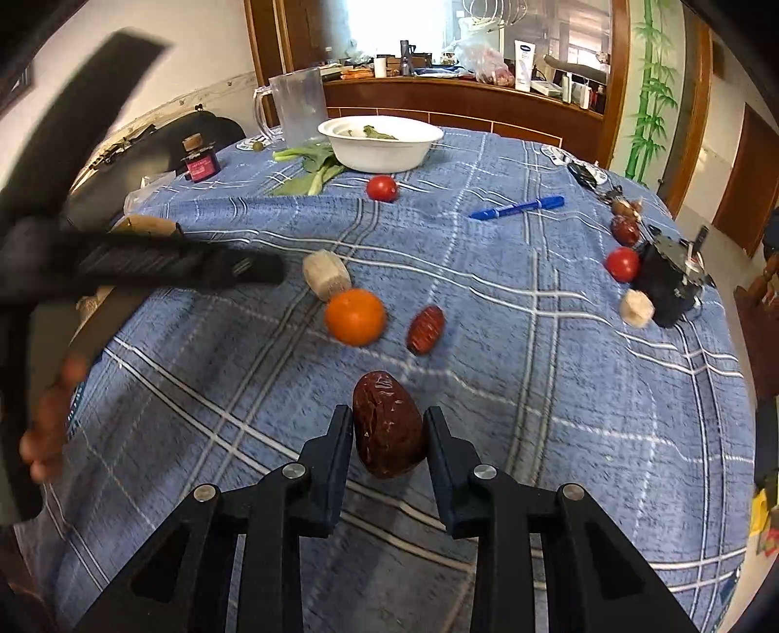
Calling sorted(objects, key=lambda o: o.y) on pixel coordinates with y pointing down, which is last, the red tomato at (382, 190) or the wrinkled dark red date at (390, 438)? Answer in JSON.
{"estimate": "the wrinkled dark red date"}
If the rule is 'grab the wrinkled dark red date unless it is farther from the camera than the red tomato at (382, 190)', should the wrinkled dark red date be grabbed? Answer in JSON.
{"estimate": "yes"}
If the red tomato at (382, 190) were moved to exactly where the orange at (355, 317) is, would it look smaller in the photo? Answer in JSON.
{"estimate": "no"}
